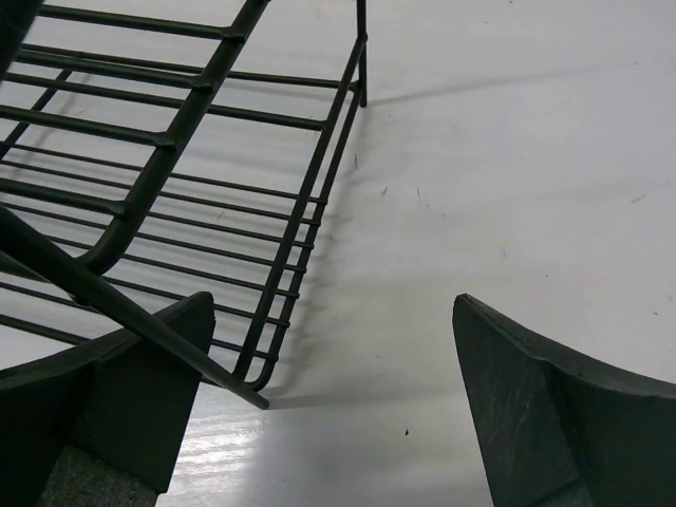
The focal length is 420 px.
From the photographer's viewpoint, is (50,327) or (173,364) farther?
(50,327)

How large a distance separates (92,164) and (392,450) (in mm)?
245

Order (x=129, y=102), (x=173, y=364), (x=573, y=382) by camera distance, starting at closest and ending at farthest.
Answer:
(x=573, y=382), (x=173, y=364), (x=129, y=102)

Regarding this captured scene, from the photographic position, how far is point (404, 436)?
182mm

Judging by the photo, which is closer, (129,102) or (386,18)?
(129,102)

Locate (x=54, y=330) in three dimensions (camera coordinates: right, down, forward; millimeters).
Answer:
(-151, 41, 211)

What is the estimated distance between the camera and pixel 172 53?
0.31m

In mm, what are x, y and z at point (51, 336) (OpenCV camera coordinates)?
(-151, 44, 209)

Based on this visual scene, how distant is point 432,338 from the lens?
0.20 metres

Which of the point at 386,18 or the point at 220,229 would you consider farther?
the point at 386,18

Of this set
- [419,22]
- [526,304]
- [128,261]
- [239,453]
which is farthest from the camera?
[419,22]

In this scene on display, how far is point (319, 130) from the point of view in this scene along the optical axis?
0.27m

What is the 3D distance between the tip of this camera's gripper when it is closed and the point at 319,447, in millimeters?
75

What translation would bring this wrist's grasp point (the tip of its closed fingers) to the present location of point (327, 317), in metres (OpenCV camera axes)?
(-0.004, 0.015, 0.060)

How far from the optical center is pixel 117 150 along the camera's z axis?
0.27m

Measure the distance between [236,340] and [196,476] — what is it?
61 millimetres

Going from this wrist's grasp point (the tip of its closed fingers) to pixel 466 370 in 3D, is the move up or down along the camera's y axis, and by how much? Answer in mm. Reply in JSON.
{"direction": "down", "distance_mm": 19}

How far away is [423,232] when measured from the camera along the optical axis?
0.752ft

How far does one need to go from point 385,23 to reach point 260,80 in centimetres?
10.9

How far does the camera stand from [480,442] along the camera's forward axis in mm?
120

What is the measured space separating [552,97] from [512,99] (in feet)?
0.09

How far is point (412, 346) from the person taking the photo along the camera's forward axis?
7.89 inches

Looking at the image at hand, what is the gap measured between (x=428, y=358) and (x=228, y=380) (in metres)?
0.10

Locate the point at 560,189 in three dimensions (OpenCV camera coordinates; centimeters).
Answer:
(12.3, -3.5, 23.9)

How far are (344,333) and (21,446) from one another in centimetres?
15.0

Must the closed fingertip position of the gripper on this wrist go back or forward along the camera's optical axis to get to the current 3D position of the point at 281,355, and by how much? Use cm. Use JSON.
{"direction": "forward", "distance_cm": 5.2}

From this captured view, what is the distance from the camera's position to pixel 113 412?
88 mm
